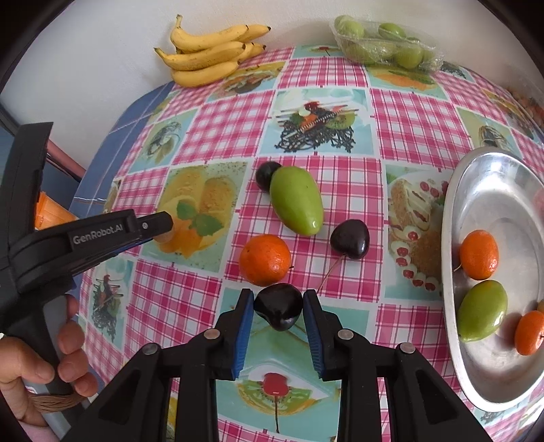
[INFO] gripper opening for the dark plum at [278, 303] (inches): 1
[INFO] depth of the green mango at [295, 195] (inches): 5
